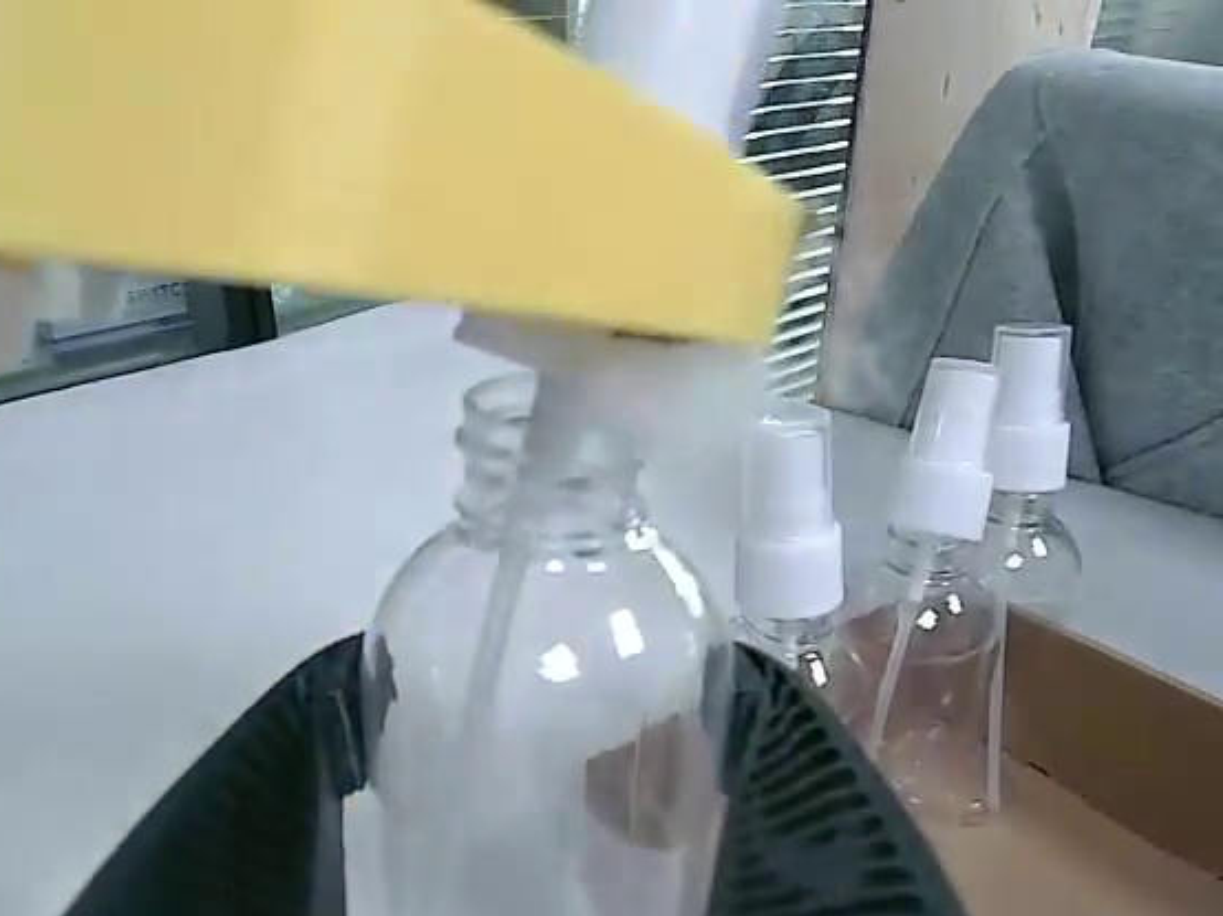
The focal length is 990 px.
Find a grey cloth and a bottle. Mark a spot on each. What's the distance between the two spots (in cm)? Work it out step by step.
Grey cloth: pixel (1073, 208), depth: about 41.4 cm
Bottle: pixel (552, 811), depth: about 11.9 cm
Offset in the image plane: about 27.7 cm
Depth offset = 41.4 - 11.9 = 29.5 cm
Total distance = sqrt(offset in the image plane^2 + depth offset^2) = sqrt(27.7^2 + 29.5^2) = 40.5 cm
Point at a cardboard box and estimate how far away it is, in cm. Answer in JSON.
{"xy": [1093, 892], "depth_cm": 28.5}
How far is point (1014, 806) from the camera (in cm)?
31.1
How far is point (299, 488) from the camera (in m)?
0.51
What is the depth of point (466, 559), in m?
0.12
